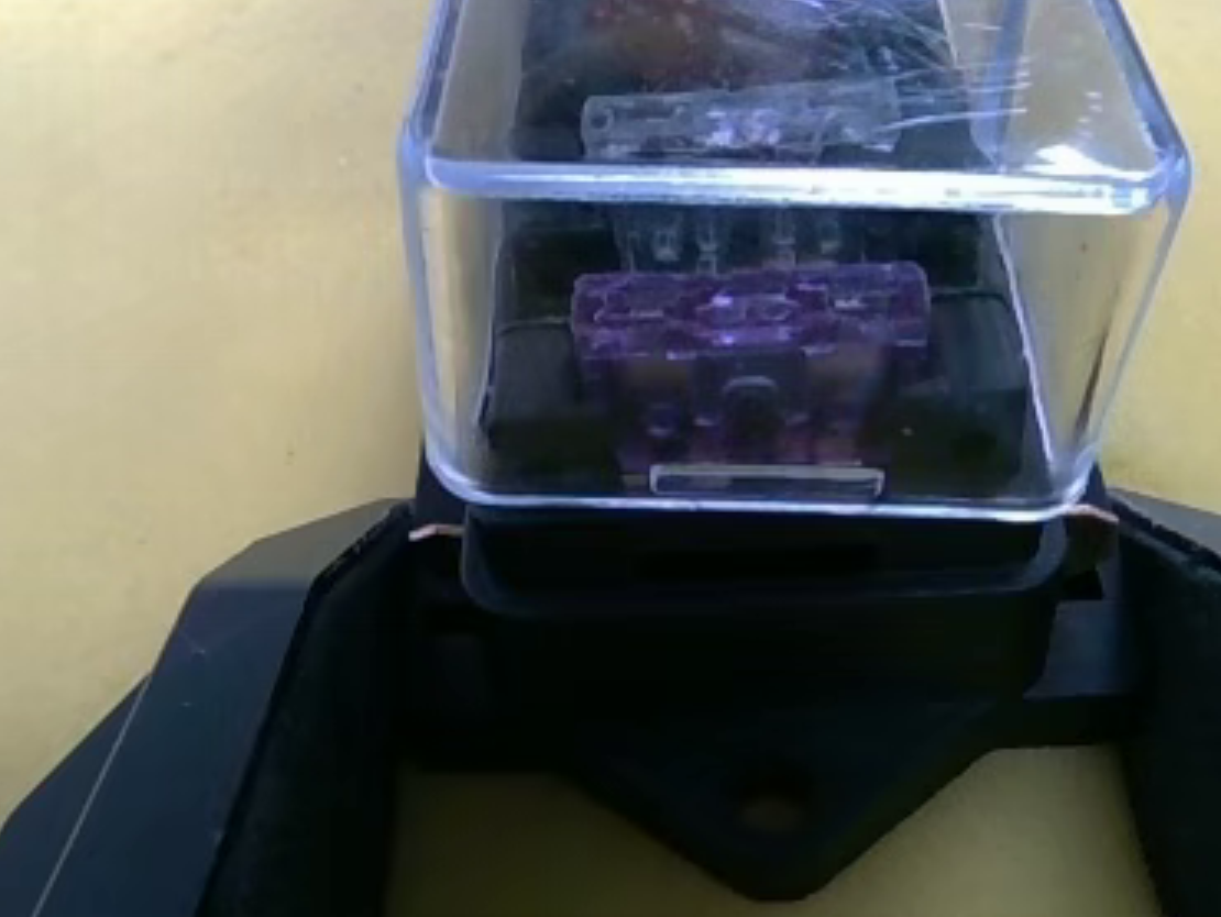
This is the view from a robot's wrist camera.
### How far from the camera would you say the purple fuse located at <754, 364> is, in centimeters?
7.4 cm

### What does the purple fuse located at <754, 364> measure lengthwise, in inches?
0.8 in

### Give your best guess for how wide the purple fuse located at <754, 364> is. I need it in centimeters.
1.1 cm

